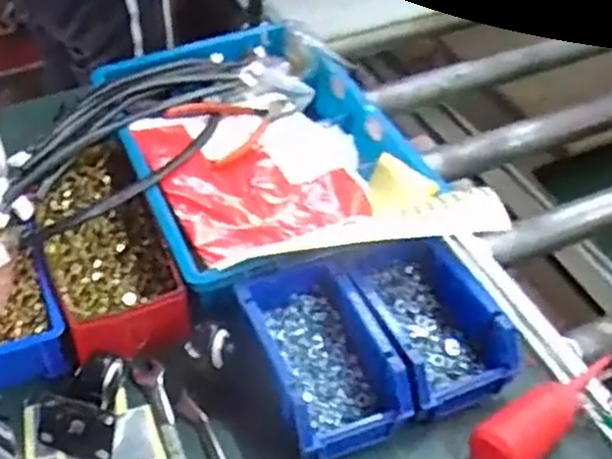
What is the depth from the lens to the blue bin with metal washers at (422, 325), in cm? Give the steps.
Opposite edges: (391, 242), (471, 406)
True size across the view ~ 16.6 cm
Size in the image = sqrt((471 - 391)**2 + (406 - 242)**2) = 182 px
Focal length ~ 740 px
Depth = focal length * true size / size in the image = 740 * 16.6 / 182 = 67.5 cm
